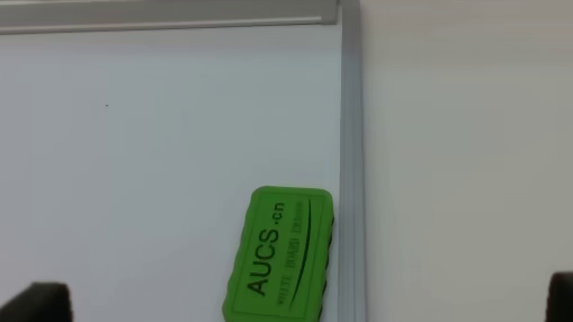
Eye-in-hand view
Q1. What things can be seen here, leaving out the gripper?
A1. green eraser, whiteboard, grey metal strips

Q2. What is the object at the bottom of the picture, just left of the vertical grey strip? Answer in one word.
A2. eraser

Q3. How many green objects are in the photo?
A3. There is one green object.

Q4. How far away is the eraser located at (277,268) from the hand's fingertips? Answer in millimetres. Roughly is fine.
A4. 306 mm

